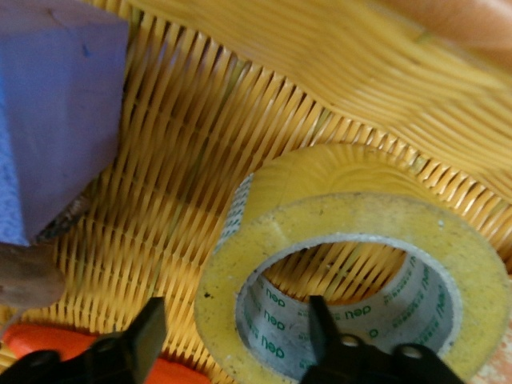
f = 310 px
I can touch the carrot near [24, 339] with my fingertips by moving 13.1 cm left, 3.2 cm down and 2.1 cm forward.
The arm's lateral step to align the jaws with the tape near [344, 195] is 3.6 cm right.
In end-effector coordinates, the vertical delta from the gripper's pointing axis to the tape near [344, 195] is 6.7 cm up.
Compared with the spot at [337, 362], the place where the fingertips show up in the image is higher.
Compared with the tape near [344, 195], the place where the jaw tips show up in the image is lower.
